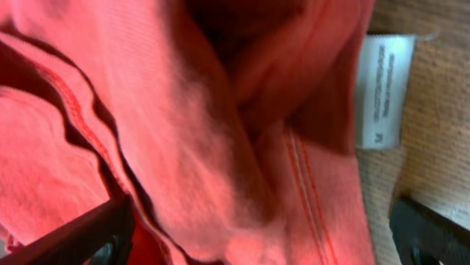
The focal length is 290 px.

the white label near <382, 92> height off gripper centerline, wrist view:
up by 40 mm
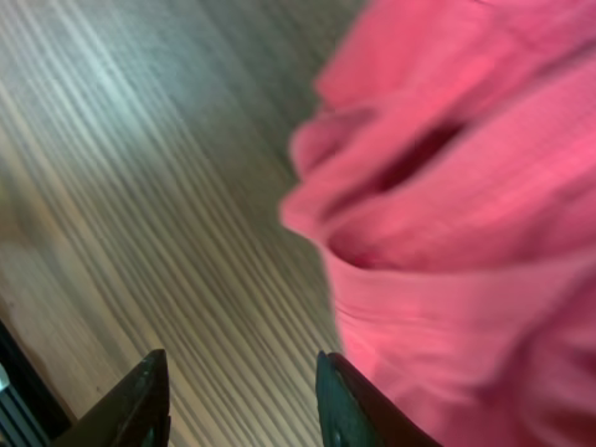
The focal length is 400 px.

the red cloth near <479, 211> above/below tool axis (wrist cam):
up by 15 mm
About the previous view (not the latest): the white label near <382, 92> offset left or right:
right by 32 mm
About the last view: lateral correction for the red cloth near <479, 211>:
right
